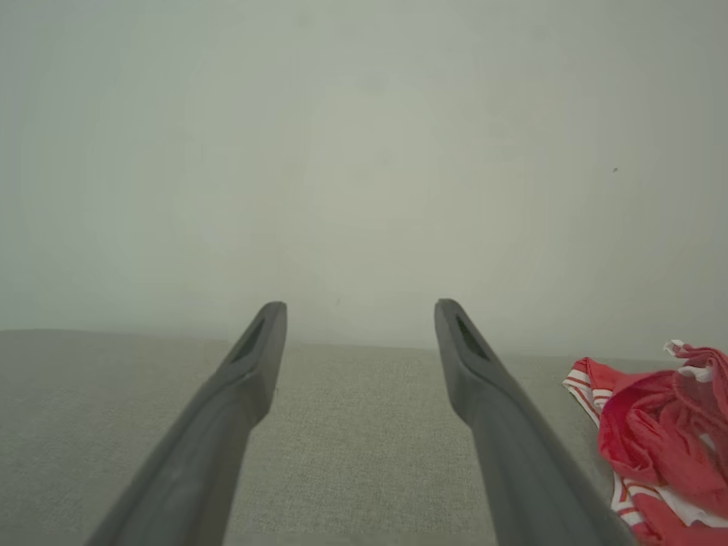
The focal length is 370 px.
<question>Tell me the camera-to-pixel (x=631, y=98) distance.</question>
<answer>17.6 inches.</answer>
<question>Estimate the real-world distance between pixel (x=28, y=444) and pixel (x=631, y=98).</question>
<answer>I'd say 28.6 inches.</answer>
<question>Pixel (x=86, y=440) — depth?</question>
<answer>12.2 inches or so.</answer>
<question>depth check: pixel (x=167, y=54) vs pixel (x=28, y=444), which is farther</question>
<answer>Pixel (x=167, y=54) sits farther back.</answer>
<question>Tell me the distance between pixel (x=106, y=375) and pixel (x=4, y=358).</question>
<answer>They're about 7.2 inches apart.</answer>
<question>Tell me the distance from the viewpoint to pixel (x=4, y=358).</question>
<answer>I'd estimate 18.2 inches.</answer>
